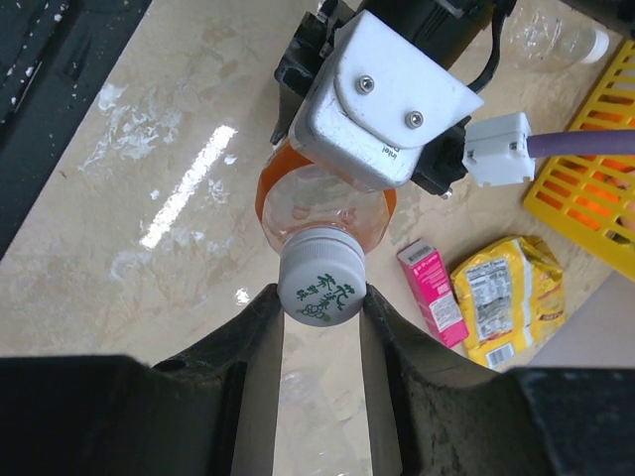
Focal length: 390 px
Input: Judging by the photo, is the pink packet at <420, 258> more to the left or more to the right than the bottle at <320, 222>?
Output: Right.
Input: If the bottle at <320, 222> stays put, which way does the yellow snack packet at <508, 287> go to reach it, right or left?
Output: Left.
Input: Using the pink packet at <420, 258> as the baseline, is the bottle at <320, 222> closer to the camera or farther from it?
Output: Closer.
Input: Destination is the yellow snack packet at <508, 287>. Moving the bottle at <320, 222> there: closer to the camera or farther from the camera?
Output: Farther.
